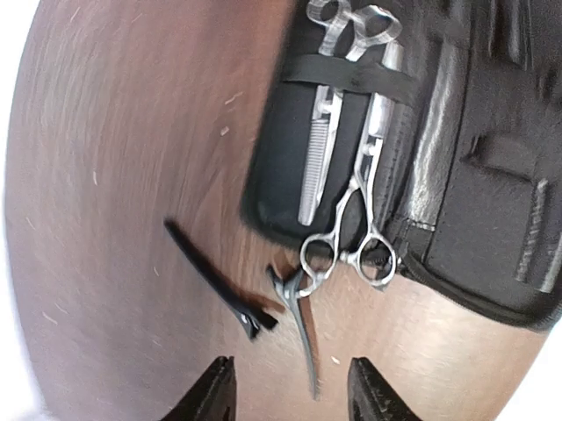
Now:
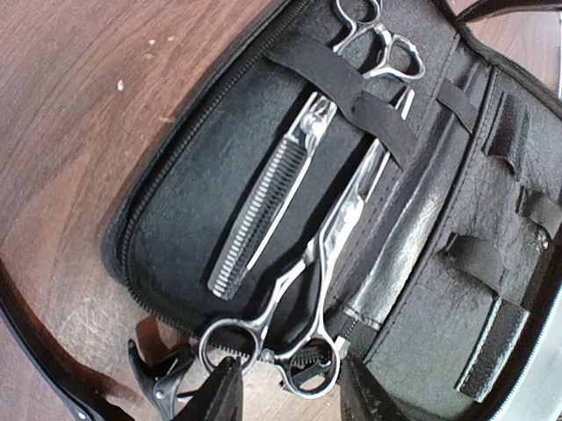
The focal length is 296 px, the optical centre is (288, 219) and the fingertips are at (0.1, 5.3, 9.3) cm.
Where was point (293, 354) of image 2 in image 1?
[359, 253]
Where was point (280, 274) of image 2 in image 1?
[338, 201]
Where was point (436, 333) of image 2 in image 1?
[484, 227]
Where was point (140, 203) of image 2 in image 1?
[250, 185]
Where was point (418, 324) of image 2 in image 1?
[465, 221]
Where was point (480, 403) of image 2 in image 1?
[547, 294]
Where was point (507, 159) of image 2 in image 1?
[509, 53]
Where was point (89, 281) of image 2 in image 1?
[241, 237]
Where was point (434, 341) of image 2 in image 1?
[484, 234]
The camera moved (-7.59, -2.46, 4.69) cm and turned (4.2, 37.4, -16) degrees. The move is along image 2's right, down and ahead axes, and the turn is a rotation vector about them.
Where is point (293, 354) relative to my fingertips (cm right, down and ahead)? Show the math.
Match in image 1: (359, 253)
Lens distortion: small
Corrected for the turn = (359, 253) rotated by (-4.2, -37.4, 16) degrees = (142, 270)
Disparity in x = 142 − 293 = -151 px
Pixels from centre = 142 − 288 = -146 px
Depth = (focal length × move right − pixels from centre × move ahead) / disparity = (296 × (-7.59) − (-146) × 4.69) / (-151) = (-2246.64 − (-684.74)) / (-151) = -1561.9 / (-151) = 10.3 cm
Right of the camera ≈ 0.2 cm
Down from the camera ≈ 5.1 cm
Offset = (right, down, depth) − fingertips = (0.2, 5.1, 10.3) − (0.1, 5.3, 9.3) = (0.1, -0.2, 1.0) cm
Would closing now pinch that exact spot? maybe
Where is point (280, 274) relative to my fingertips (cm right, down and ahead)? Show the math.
Match in image 1: (338, 201)
Lens distortion: small
Corrected for the turn = (338, 201) rotated by (-4.2, -37.4, 16) degrees = (135, 209)
Disparity in x = 135 − 280 = -145 px
Pixels from centre = 135 − 288 = -153 px
Depth = (focal length × move right − pixels from centre × move ahead) / disparity = (296 × (-7.59) − (-153) × 4.69) / (-145) = (-2246.64 − (-717.57)) / (-145) = -1529.07 / (-145) = 10.5 cm
Right of the camera = (x − centre x) × depth / focal length = (280 − 288) × 10.5 / 296 = -0.3 cm
Down from the camera = (y − centre y) × depth / focal length = (274 − 219) × 10.5 / 296 = 2.0 cm
Offset = (right, down, depth) − fingertips = (-0.3, 2.0, 10.5) − (0.1, 5.3, 9.3) = (-0.4, -3.3, 1.2) cm
Would closing now pinch that exact spot? no
